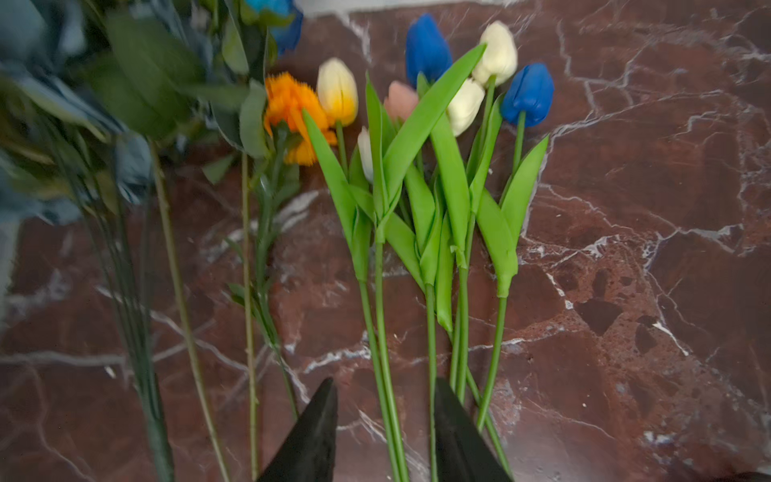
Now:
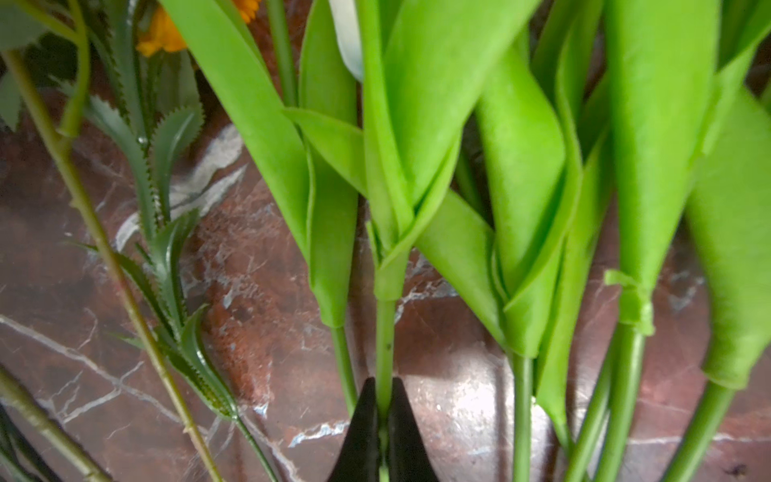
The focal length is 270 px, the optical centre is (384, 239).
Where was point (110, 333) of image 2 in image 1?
[196, 301]
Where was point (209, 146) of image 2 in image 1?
[291, 201]
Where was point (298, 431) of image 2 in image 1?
[312, 360]
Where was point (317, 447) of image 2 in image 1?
[323, 371]
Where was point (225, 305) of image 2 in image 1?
[282, 281]
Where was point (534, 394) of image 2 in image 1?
[435, 307]
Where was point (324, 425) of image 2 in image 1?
[329, 354]
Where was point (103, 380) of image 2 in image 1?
[178, 336]
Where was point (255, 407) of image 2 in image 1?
[287, 346]
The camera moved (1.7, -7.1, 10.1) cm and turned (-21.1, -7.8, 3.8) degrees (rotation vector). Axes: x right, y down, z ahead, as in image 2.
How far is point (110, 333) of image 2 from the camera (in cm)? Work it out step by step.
Same point in image 1: (196, 301)
Lens distortion: small
Without the rotation = (196, 301) rotated by (21.1, 7.8, -3.8) degrees = (250, 209)
Parallax in x = 250 - 110 = 140 px
Pixels from centre = 250 - 384 = -134 px
Depth = (focal length * move right - pixels from centre * move ahead) / parallax = (270 * 1.7 - (-134) * 10.1) / 140 = (459 - (-1353.4)) / 140 = 1812.4 / 140 = 12.9 cm
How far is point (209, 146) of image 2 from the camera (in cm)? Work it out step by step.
Same point in image 1: (291, 201)
Lens distortion: small
Without the rotation = (291, 201) rotated by (21.1, 7.8, -3.8) degrees = (316, 99)
Parallax in x = 316 - 209 = 107 px
Pixels from centre = 316 - 384 = -68 px
Depth = (focal length * move right - pixels from centre * move ahead) / parallax = (270 * 1.7 - (-68) * 10.1) / 107 = (459 - (-686.8)) / 107 = 1145.8 / 107 = 10.7 cm
